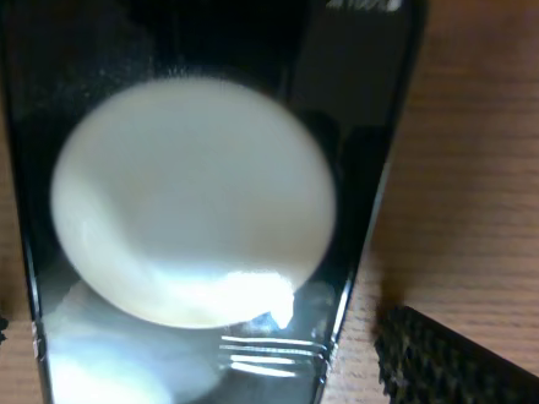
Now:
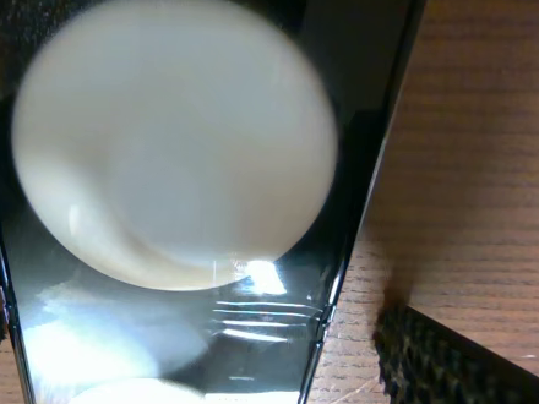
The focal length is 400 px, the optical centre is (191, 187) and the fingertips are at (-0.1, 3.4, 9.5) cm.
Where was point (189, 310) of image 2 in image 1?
[201, 345]
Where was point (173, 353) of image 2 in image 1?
[185, 386]
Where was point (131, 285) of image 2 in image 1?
[148, 322]
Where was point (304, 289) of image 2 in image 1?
[308, 327]
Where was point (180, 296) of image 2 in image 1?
[193, 333]
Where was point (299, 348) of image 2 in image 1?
[304, 383]
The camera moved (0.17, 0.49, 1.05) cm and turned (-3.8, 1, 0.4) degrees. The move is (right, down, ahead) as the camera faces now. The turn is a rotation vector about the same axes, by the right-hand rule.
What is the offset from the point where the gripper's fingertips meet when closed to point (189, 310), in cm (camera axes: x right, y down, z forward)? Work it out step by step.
Match in image 1: (201, 345)
Lens distortion: small
With the camera's turn undone = (201, 345) rotated by (3.8, -1, -0.4) degrees = (195, 315)
Parallax in x = 195 - 189 = 6 px, too small to triangulate
Depth ~ 8.5 cm
Right of the camera = (x - centre x) * depth / focal length = (189 - 191) * 8.5 / 400 = 0.0 cm
Down from the camera = (y - centre y) * depth / focal length = (310 - 187) * 8.5 / 400 = 2.6 cm
From the fingertips = (right, down, depth) - fingertips = (0.0, 2.6, 8.5) - (-0.1, 3.4, 9.5) = (0.1, -0.8, -1.0) cm
Between the fingers? maybe
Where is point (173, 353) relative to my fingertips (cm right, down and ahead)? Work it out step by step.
Match in image 1: (185, 386)
Lens distortion: small
With the camera's turn undone = (185, 386) rotated by (3.8, -1, -0.4) degrees = (180, 354)
Parallax in x = 180 - 173 = 7 px, too small to triangulate
Depth ~ 9.1 cm
Right of the camera = (x - centre x) * depth / focal length = (173 - 191) * 9.1 / 400 = -0.4 cm
Down from the camera = (y - centre y) * depth / focal length = (353 - 187) * 9.1 / 400 = 3.8 cm
From the fingertips = (right, down, depth) - fingertips = (-0.4, 3.8, 9.1) - (-0.1, 3.4, 9.5) = (-0.3, 0.4, -0.4) cm
Between the fingers? yes
